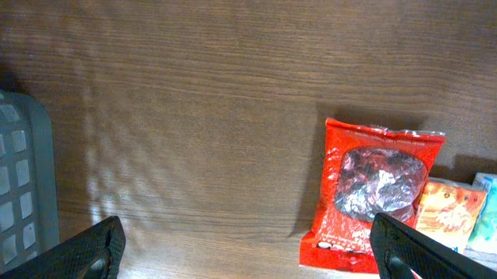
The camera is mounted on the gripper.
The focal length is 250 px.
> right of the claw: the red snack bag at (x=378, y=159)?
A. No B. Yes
B.
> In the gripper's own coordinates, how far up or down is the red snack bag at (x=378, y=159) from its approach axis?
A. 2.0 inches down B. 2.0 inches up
A.
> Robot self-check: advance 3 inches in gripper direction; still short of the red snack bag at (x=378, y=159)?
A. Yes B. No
A.
